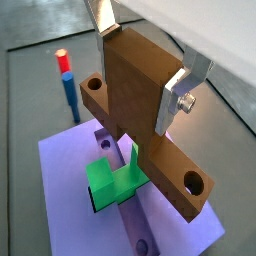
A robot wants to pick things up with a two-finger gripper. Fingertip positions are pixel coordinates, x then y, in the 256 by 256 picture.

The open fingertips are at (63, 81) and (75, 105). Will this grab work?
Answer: Yes

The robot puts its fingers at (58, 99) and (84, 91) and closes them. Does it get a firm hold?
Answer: Yes

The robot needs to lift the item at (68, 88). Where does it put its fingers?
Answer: [[60, 95], [81, 88]]

